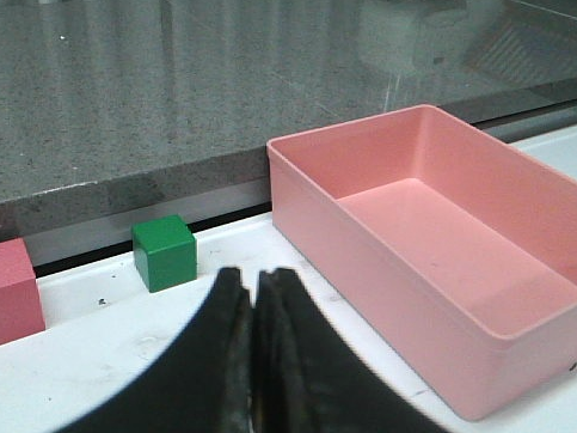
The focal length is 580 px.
camera-to-spot at pixel 570,17 distance: 113.7 centimeters
depth reading for the spot at pixel 73,365: 48.7 centimeters
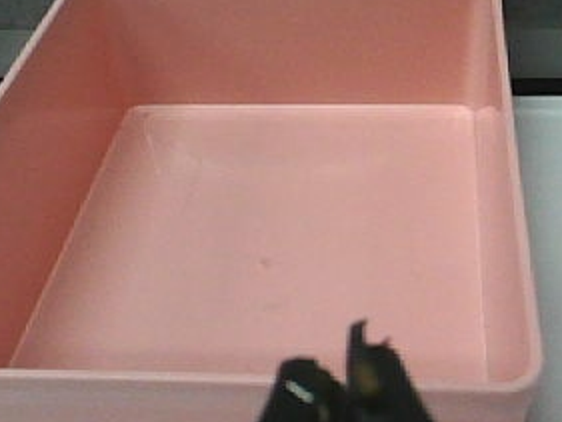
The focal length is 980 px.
camera-to-spot at pixel 399,143 distance: 57.4 centimeters
depth reading for the spot at pixel 71,353: 46.8 centimeters
